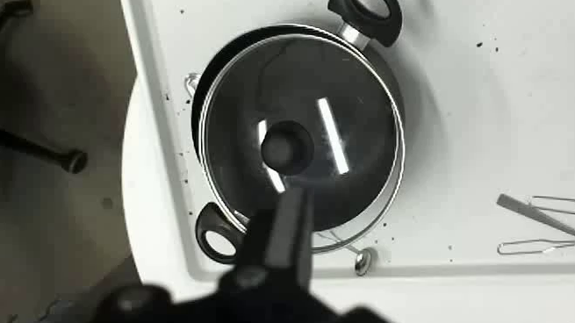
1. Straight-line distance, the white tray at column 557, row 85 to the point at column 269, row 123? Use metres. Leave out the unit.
0.352
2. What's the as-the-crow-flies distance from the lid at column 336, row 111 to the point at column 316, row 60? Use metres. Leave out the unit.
0.068
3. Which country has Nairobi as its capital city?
Nairobi is the capital city of Kenya.
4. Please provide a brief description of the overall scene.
A dark pot with two black handles rests on a white surface with a raised rim, and a transparent lid sits askew on top of it. Metal utensils lie at the right edge, and small dark specks are scattered over the surface. A black gripper extends into view from the bottom.
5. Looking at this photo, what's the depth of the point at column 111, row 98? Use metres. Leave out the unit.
1.938
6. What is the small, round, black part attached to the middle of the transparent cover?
A lid knob
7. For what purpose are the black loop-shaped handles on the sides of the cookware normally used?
They are normally used to lift and carry the cookware.
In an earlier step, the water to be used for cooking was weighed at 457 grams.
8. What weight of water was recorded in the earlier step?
The recorded weight of the water was 457 grams.
